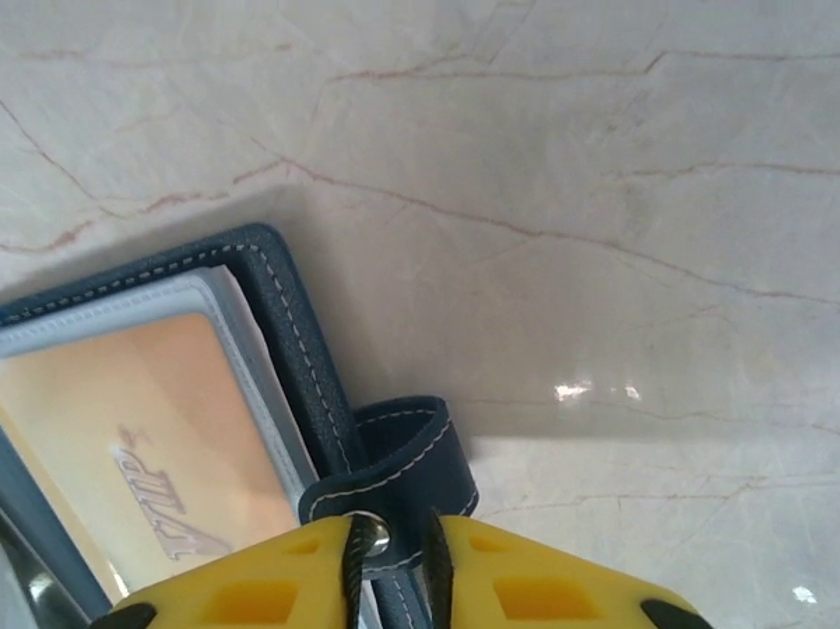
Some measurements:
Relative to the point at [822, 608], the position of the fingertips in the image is higher.
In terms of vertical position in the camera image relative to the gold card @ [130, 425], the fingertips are further down.
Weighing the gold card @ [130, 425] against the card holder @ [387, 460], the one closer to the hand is the card holder.
